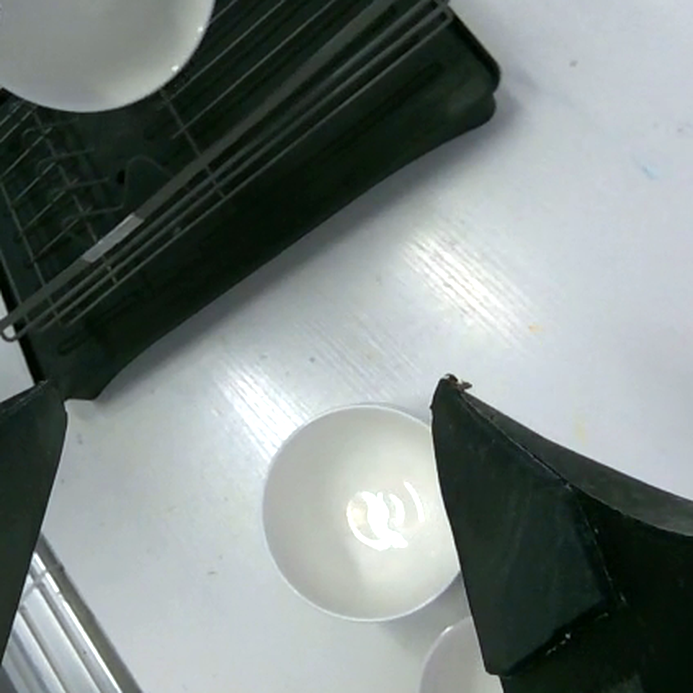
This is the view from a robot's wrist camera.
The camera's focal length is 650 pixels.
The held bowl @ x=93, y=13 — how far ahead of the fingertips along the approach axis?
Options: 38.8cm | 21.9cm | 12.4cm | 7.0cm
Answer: 21.9cm
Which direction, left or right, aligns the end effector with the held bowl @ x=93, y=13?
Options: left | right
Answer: left
